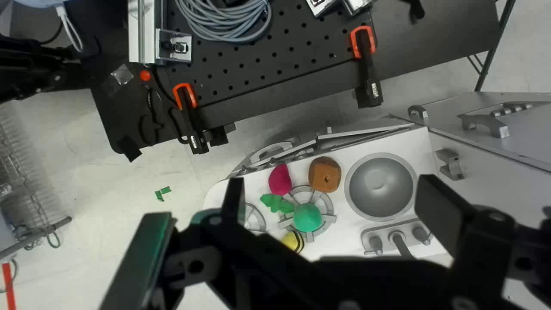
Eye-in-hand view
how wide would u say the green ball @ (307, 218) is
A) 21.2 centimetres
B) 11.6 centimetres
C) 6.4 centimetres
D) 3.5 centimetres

C) 6.4 centimetres

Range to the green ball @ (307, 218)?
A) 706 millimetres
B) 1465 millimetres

A) 706 millimetres

